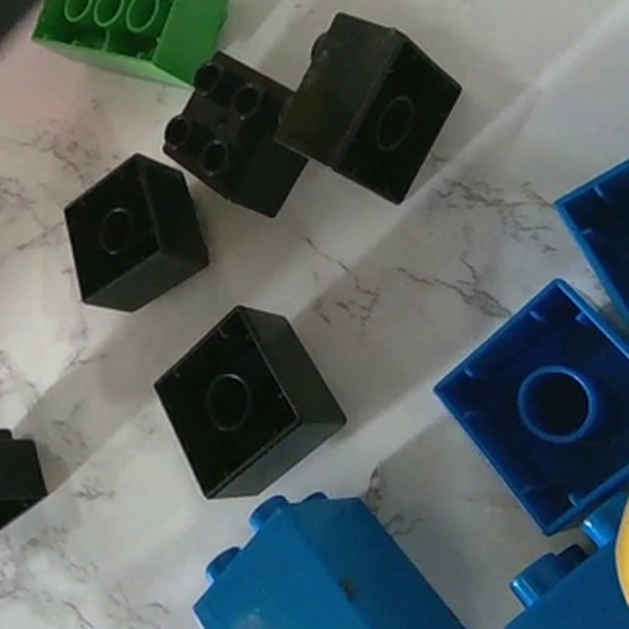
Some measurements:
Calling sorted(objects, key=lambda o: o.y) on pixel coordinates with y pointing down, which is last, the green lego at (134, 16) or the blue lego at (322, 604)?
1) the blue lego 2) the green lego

1)

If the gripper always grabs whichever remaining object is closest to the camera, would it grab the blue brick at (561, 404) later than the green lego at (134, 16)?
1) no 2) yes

1)

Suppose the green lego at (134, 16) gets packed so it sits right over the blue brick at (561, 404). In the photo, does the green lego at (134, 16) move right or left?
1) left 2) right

2)

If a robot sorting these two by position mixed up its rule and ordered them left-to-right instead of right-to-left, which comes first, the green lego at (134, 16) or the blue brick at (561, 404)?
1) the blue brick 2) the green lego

2)

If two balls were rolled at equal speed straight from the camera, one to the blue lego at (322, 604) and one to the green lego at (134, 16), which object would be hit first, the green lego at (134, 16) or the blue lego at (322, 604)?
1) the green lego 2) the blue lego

2)

